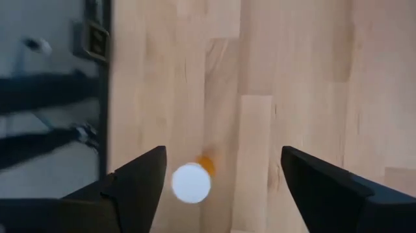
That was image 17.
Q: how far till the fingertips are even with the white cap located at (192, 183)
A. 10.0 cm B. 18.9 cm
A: A
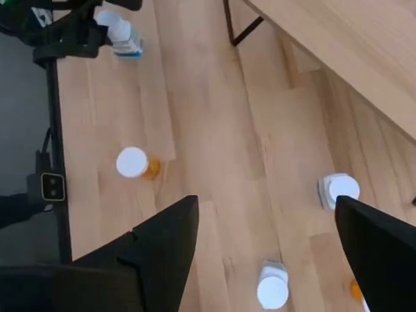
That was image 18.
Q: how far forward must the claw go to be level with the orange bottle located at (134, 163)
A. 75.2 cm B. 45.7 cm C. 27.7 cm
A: C
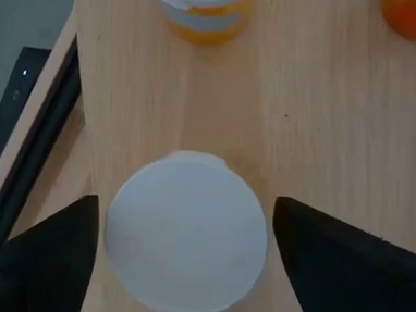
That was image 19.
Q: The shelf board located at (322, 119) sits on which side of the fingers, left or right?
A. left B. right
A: B
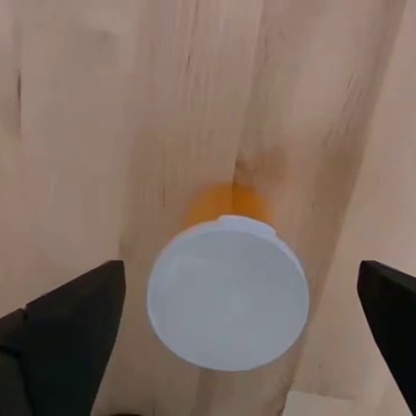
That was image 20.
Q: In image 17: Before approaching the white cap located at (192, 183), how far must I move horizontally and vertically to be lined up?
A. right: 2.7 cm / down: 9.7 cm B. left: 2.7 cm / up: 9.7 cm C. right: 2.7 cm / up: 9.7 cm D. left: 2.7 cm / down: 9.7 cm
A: D
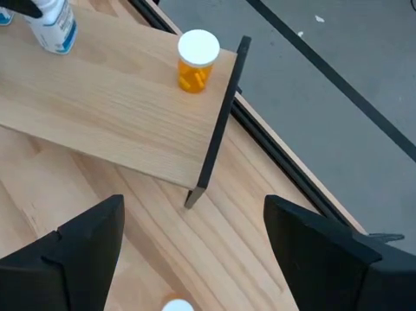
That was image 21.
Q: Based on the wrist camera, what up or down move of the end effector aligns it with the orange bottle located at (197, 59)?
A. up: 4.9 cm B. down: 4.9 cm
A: A
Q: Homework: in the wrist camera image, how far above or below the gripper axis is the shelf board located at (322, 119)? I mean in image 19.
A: Up: 1.8 cm.
